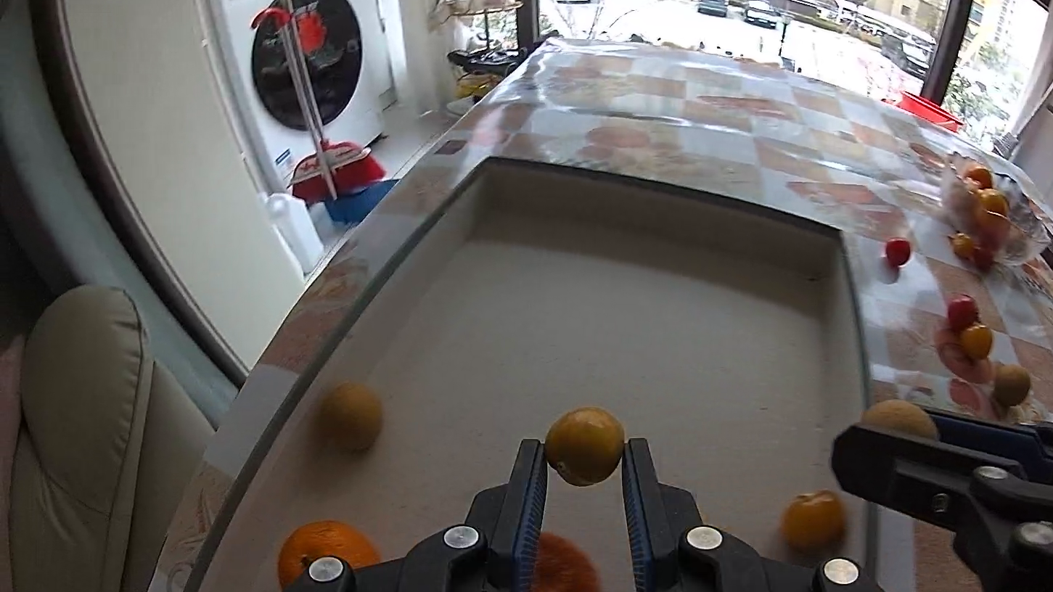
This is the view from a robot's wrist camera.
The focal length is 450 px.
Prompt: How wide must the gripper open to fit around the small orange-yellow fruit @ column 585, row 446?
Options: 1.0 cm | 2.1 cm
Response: 2.1 cm

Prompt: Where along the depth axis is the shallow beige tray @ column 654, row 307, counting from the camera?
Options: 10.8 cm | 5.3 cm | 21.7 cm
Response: 21.7 cm

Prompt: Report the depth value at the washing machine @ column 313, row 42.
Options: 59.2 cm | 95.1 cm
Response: 95.1 cm

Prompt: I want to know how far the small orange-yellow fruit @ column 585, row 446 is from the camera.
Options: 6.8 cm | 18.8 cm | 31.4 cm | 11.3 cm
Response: 11.3 cm

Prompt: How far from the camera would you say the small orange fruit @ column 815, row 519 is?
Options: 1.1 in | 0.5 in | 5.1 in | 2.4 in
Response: 5.1 in

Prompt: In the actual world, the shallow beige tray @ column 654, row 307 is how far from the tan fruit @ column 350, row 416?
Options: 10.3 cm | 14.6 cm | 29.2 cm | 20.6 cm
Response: 14.6 cm

